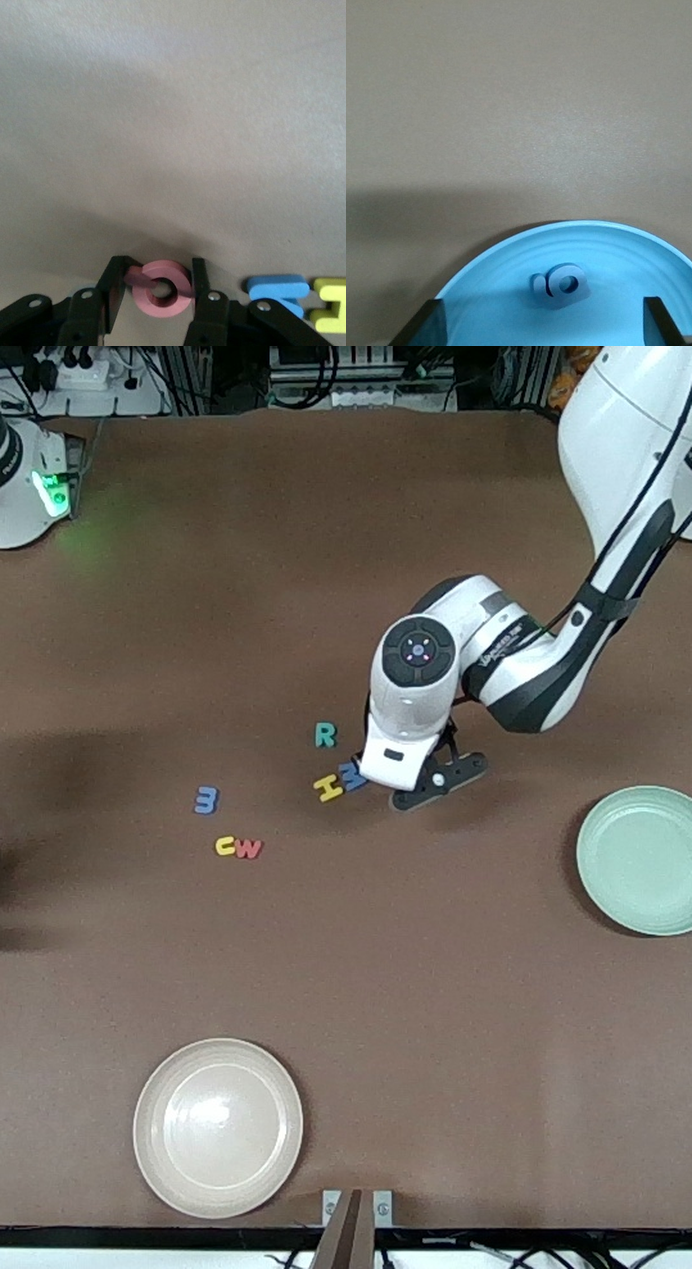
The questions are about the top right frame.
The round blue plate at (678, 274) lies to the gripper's right.
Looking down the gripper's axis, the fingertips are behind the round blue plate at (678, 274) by 0.04 meters.
